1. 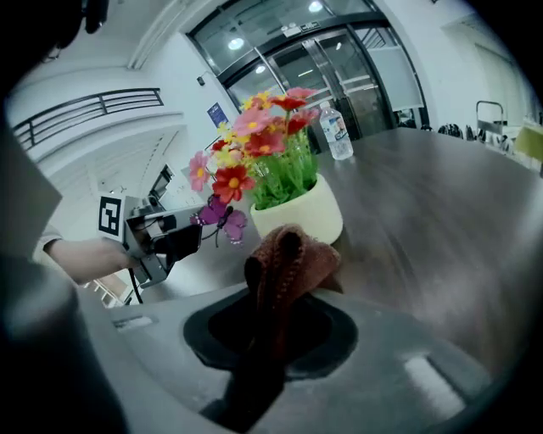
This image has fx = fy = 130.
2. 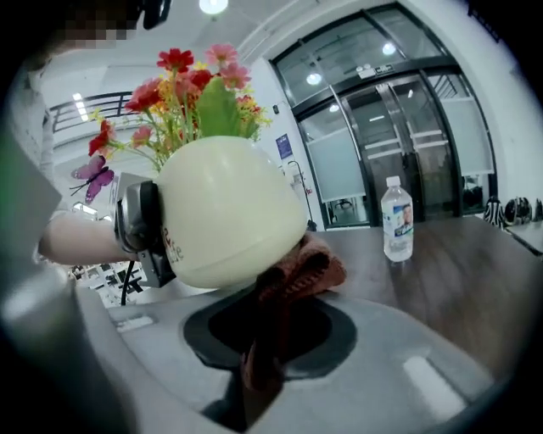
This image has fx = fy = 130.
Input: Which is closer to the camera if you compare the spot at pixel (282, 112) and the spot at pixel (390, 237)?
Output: spot at pixel (390, 237)
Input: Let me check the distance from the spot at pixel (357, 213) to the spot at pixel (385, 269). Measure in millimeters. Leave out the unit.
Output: 2422
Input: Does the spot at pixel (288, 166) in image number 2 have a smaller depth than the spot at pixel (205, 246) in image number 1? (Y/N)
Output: N
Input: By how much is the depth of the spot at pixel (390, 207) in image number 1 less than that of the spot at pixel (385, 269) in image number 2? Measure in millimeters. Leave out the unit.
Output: 77
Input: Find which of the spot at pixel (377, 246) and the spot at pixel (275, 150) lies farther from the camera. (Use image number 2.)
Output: spot at pixel (275, 150)
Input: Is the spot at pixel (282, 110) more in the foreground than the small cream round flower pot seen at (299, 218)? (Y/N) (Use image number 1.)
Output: N
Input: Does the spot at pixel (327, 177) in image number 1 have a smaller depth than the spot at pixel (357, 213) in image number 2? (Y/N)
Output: Y
